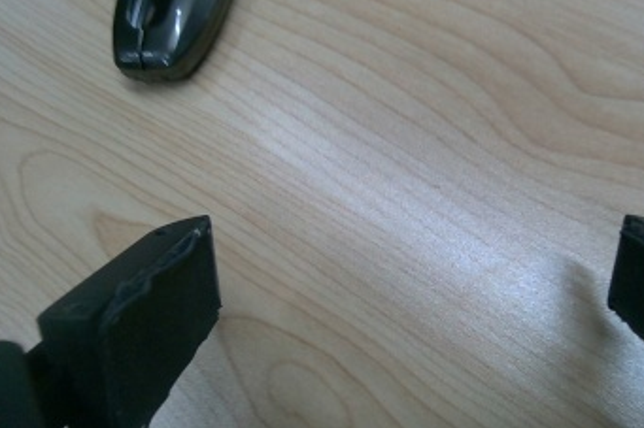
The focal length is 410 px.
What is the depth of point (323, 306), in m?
0.11
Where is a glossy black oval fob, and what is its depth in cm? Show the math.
Location: (170, 10)
Endpoints: (114, 30), (218, 30)
Apparent span = 218 - 114 = 104 px
Physical span ≈ 3.5 cm
Depth = focal length × physical span / apparent span = 410 × 3.5 / 104 = 13.8 cm
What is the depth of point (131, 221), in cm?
13.1
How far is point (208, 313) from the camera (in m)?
0.08
